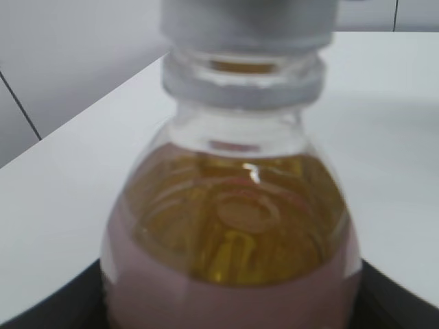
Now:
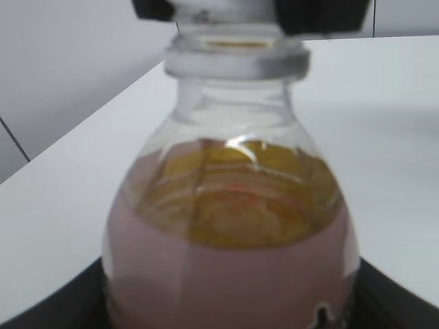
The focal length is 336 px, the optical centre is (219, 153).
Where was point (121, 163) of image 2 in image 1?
[132, 145]
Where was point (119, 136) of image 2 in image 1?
[130, 118]
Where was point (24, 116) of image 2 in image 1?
[36, 93]
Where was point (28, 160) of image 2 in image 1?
[38, 138]
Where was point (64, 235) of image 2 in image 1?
[73, 212]
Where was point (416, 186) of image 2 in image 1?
[430, 182]
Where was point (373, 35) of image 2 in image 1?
[393, 29]
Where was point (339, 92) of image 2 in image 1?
[356, 85]
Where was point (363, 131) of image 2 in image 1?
[378, 125]
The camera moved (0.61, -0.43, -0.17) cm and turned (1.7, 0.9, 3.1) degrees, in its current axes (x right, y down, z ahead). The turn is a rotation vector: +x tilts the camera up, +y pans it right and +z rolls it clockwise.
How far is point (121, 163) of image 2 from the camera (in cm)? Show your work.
Same point in image 1: (132, 145)
Lens distortion: small
Corrected for the turn = (132, 145) rotated by (-1.7, -0.9, -3.1) degrees = (126, 160)
Parallax in x = 126 - 121 = 5 px, too small to triangulate
Depth by eye ≈ 40.3 cm
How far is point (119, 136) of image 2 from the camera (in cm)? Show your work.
Same point in image 1: (130, 118)
Lens distortion: small
Corrected for the turn = (130, 118) rotated by (-1.7, -0.9, -3.1) degrees = (123, 133)
Parallax in x = 123 - 119 = 4 px, too small to triangulate
Depth by eye ≈ 46.3 cm
